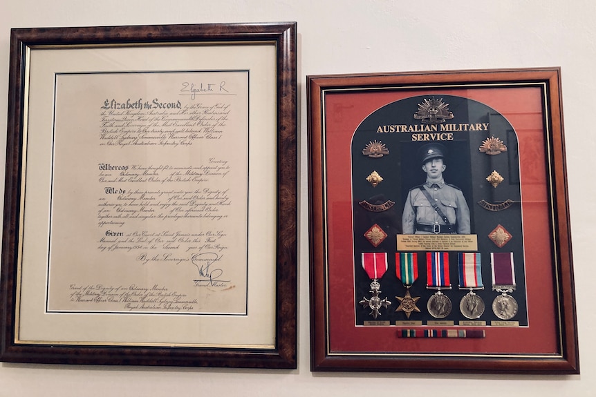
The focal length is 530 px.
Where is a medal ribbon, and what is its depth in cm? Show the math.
Position in the image: (469, 270)
Opposite edges: (467, 252), (471, 287)
Size in pixels = sqrt((471 - 467)**2 + (287 - 252)**2) = 35 px
True size ~ 4.9 cm
Depth = focal length * true size / size in pixels = 530 * 4.9 / 35 = 74.2 cm
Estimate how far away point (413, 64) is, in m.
0.77
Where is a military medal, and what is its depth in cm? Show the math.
Position in the image: (503, 284)
Opposite edges: (500, 252), (506, 319)
Size in pixels = sqrt((506 - 500)**2 + (319 - 252)**2) = 67 px
True size ~ 9.2 cm
Depth = focal length * true size / size in pixels = 530 * 9.2 / 67 = 72.8 cm
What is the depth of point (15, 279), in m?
0.77
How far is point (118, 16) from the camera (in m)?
0.80
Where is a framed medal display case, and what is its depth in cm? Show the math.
Position in the image: (440, 223)
Opposite edges: (420, 74), (459, 370)
Size in pixels = sqrt((459 - 420)**2 + (370 - 74)**2) = 299 px
True size ~ 41.5 cm
Depth = focal length * true size / size in pixels = 530 * 41.5 / 299 = 73.6 cm
